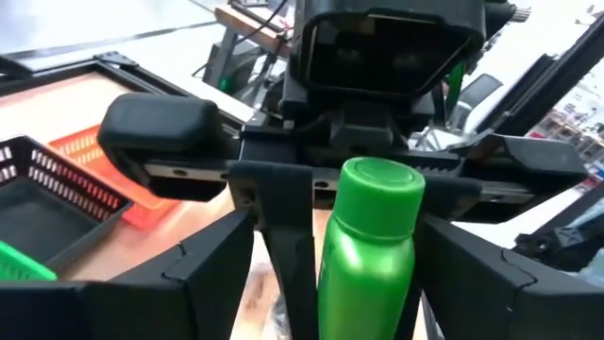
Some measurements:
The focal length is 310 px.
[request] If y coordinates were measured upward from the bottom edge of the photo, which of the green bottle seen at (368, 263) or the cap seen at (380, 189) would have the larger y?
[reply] the cap
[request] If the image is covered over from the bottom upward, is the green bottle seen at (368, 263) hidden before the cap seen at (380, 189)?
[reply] yes
